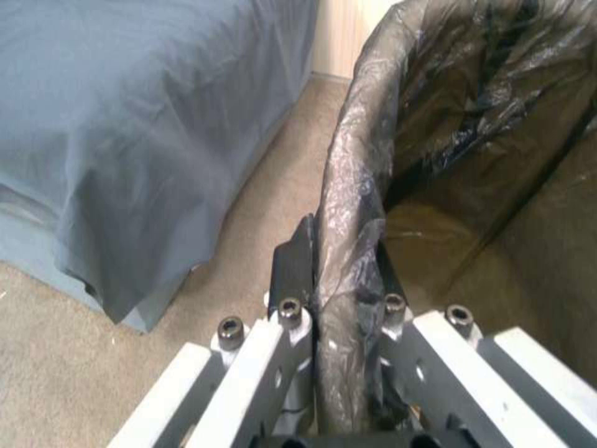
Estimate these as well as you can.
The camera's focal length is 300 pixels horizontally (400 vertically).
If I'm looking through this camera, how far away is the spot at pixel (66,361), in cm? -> That's 45.0 cm.
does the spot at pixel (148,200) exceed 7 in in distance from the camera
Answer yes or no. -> yes
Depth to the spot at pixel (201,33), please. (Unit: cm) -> 40.1 cm, roughly.
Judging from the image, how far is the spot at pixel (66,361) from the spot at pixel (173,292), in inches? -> approx 6.6 in
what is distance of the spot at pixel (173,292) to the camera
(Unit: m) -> Around 0.518 m.
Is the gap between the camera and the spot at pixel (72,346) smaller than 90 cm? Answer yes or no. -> yes
